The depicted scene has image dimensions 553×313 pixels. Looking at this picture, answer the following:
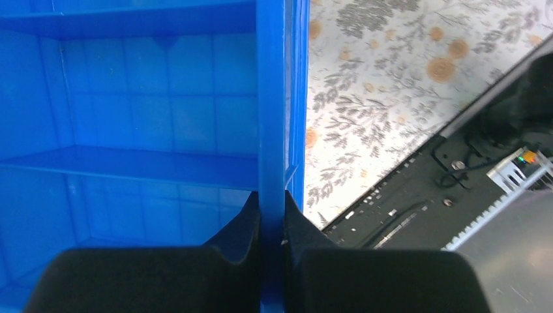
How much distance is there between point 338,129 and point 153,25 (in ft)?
1.004

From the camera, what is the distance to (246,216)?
4.07 inches

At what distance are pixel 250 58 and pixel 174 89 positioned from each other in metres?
0.057

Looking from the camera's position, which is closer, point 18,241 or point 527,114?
point 18,241

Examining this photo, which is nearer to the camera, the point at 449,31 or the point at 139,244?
the point at 139,244

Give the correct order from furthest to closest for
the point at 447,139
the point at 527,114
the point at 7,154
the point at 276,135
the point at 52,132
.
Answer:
the point at 447,139 → the point at 527,114 → the point at 52,132 → the point at 7,154 → the point at 276,135

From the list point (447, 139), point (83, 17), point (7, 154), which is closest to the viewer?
point (83, 17)

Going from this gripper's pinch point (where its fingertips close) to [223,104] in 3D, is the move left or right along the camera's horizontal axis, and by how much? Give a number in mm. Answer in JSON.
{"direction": "left", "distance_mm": 34}

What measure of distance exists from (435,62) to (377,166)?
17.9 cm

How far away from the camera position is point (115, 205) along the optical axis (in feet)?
0.722

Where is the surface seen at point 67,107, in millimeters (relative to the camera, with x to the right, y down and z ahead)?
(-157, -39, 207)

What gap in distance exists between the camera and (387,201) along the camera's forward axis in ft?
1.318

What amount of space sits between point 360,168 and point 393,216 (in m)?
0.082

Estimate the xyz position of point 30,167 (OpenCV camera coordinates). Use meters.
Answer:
(-0.146, 0.005, 0.163)

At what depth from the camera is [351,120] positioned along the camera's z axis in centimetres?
41.9

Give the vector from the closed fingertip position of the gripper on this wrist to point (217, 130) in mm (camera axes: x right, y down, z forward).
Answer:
(-39, -39, 42)

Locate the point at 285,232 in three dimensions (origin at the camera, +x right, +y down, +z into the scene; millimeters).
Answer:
(2, 24, 94)

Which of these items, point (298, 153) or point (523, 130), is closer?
point (298, 153)

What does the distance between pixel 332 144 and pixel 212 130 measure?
0.259 m

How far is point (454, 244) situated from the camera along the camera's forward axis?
0.385 meters

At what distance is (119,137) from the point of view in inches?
8.12

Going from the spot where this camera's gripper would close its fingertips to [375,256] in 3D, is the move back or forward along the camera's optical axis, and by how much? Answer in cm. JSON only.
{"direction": "back", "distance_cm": 11.5}

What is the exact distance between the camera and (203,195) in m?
0.203

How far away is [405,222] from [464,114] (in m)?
0.180

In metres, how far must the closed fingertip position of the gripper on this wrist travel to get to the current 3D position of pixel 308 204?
0.272

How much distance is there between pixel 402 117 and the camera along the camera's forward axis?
0.411 m

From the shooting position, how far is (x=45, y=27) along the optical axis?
0.170 metres
